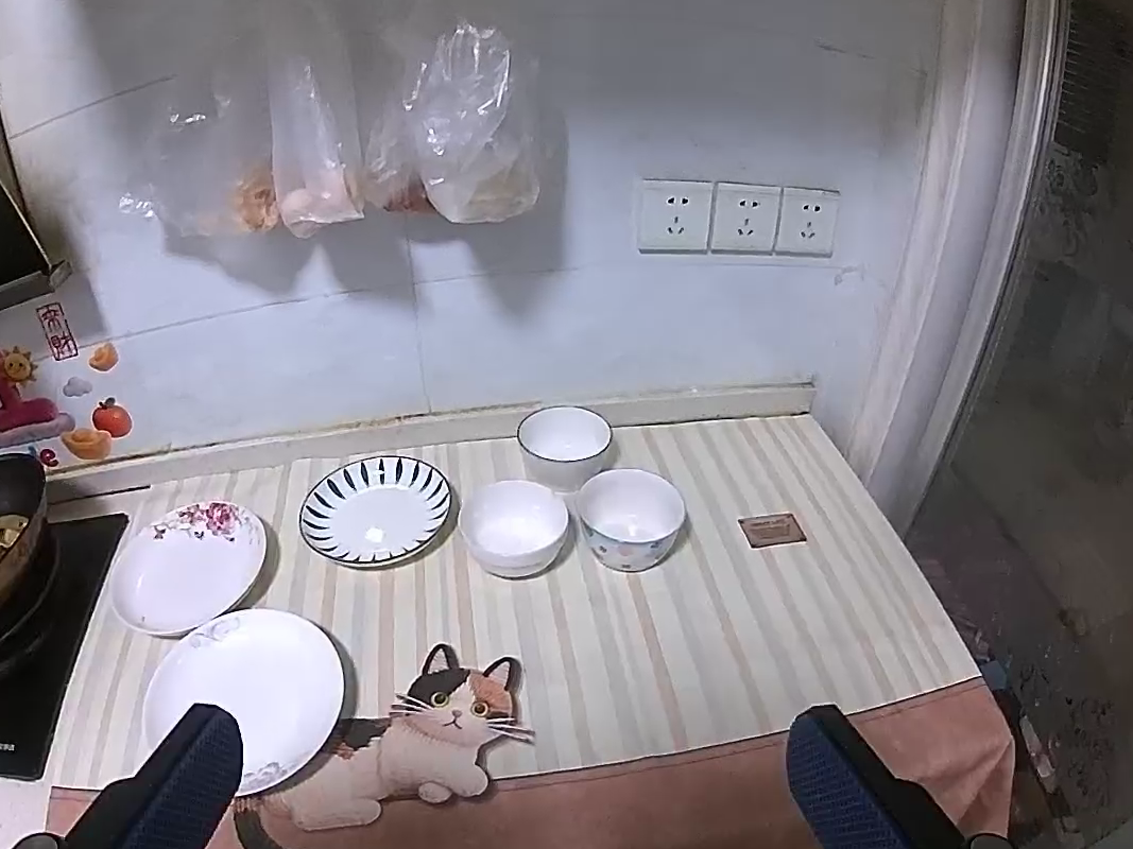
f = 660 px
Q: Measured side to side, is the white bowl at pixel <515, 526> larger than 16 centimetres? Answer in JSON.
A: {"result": false}
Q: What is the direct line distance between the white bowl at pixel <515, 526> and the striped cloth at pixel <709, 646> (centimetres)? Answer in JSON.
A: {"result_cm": 25}
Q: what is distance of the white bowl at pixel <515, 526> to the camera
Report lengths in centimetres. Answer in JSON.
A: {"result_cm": 74}
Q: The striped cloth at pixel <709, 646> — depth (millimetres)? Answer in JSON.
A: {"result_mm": 625}
